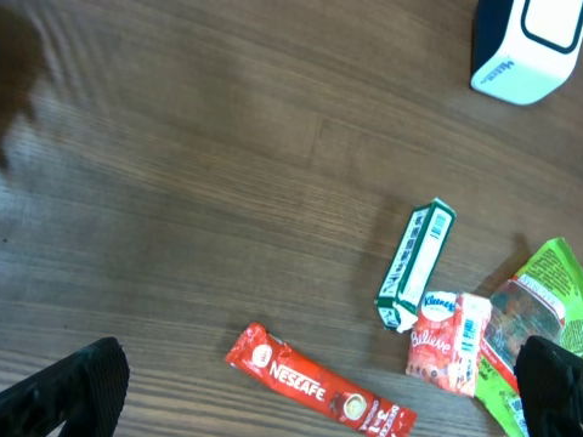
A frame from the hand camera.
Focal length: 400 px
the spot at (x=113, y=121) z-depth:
11in
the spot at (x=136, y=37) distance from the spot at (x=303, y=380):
11in
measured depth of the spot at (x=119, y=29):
12in
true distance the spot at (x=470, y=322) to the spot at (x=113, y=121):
12in
